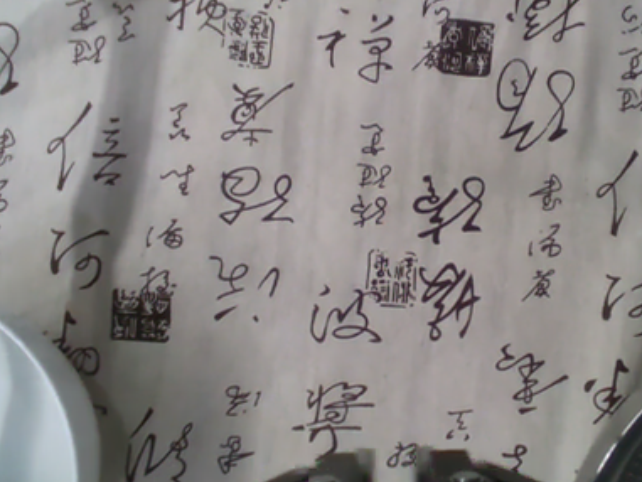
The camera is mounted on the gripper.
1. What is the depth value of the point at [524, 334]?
41.4 cm.
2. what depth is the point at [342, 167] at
42.9 cm.
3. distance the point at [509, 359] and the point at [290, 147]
17.1 cm.
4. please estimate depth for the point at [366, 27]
43.0 cm.
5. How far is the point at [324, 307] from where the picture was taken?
42.7 cm.
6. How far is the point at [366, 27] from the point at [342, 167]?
8.0 cm.
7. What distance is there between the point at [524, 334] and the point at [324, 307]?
11.3 cm.
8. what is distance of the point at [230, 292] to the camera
43.3 cm.
